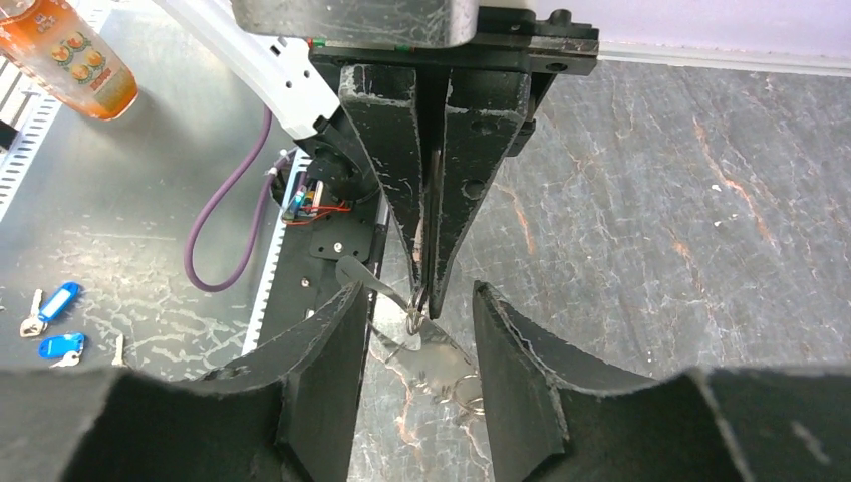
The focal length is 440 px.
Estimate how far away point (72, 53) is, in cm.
47.6
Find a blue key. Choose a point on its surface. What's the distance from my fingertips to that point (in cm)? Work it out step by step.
Where the fingertips would meet: at (418, 291), depth ~ 15.0 cm
Blue key: at (66, 343), depth ~ 45.7 cm
Ahead = object depth - fingertip depth = 45.7 - 15.0 = 30.7 cm
Right of the fingertips ~ -37.8 cm
Down from the fingertips ~ 9.1 cm
Distance = sqrt(ahead**2 + right**2 + down**2) = sqrt(30.7**2 + (-37.8)**2 + 9.1**2) = 49.5 cm
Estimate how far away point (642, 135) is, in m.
0.540
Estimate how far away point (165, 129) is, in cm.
56.0
